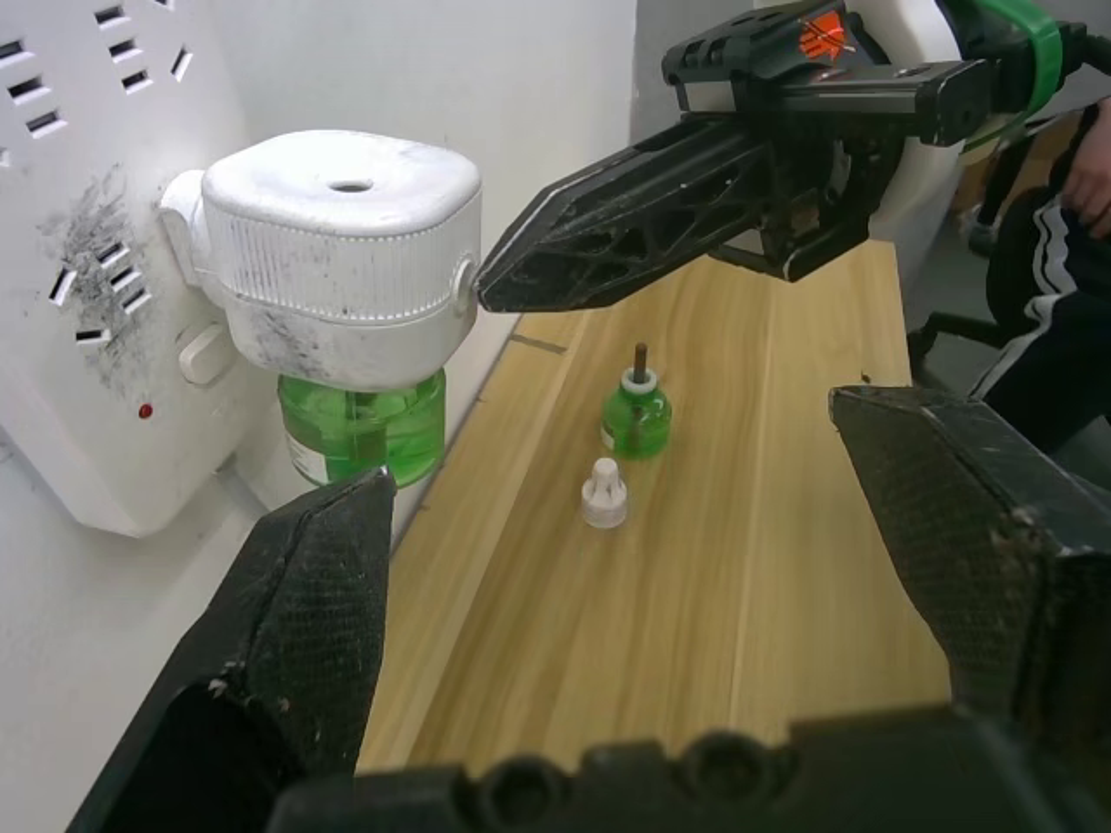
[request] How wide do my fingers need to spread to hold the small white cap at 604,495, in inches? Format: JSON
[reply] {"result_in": 1.0}
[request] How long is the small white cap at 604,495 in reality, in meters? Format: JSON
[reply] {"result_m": 0.040}
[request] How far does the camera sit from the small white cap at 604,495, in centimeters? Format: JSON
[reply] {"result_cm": 38.7}
